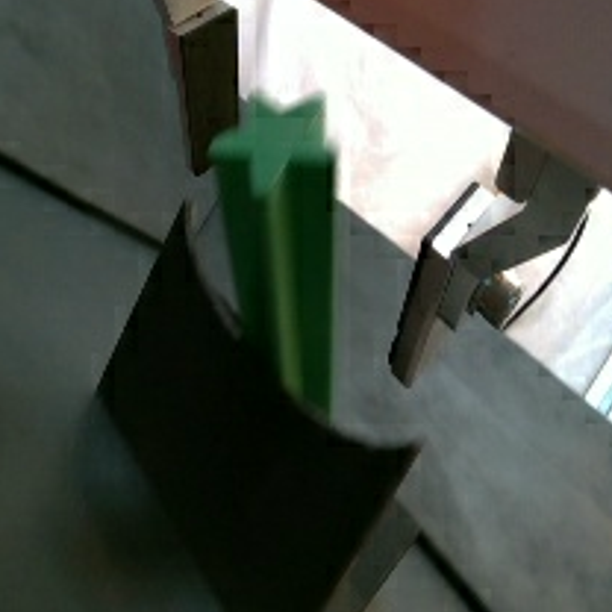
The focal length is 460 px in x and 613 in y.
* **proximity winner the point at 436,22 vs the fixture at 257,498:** point at 436,22
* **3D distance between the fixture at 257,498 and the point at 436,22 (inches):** 5
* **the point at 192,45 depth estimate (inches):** 5
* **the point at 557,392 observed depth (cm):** 43
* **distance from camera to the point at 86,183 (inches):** 15
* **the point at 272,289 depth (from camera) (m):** 0.14
